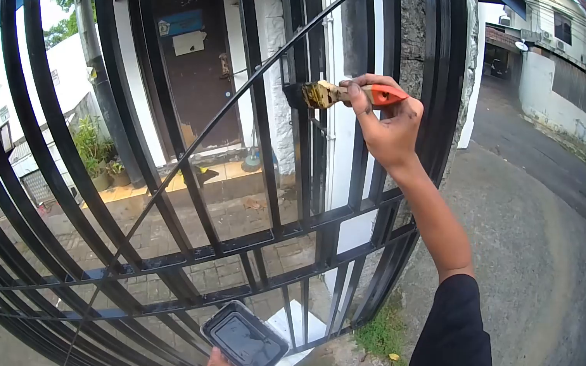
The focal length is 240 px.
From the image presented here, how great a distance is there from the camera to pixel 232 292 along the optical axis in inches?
25.30

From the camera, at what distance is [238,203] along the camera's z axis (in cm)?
262.1

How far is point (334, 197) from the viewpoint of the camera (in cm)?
125.6

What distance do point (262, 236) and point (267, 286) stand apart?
0.626ft

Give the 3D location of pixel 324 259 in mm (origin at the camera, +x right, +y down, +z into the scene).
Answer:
(90, 216, 648)

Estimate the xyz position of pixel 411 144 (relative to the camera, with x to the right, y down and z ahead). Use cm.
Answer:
(13.3, -4.2, 24.1)

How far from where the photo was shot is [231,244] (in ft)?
1.656

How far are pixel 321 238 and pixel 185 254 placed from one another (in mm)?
349

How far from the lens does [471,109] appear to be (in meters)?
3.318

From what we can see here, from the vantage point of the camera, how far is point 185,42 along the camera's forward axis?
79.79 inches

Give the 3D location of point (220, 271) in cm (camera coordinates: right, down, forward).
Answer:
(-59.2, 74.4, 182.8)

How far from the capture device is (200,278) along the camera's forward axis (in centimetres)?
177.9

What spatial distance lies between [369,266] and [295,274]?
0.593 meters

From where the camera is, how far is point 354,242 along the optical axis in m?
0.795

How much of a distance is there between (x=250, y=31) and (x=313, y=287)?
2268mm

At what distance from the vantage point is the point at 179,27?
1878 millimetres
